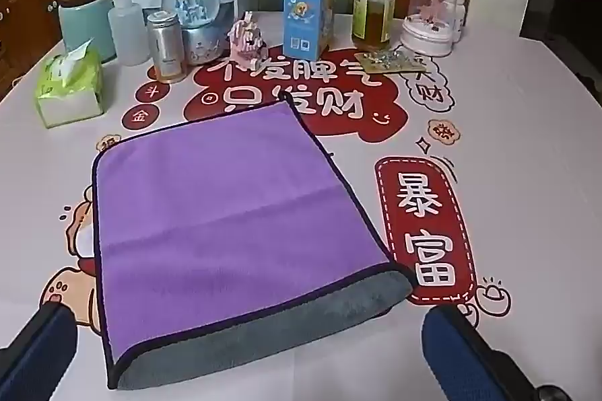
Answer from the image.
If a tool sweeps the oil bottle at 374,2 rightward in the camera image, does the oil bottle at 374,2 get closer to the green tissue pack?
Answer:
no
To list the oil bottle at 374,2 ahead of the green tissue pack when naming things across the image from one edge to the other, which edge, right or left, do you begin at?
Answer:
right
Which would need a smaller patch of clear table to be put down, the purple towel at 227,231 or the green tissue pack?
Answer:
the green tissue pack
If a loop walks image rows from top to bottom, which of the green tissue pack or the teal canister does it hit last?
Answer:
the green tissue pack
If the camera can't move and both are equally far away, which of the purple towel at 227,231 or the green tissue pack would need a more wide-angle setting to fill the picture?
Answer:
the purple towel
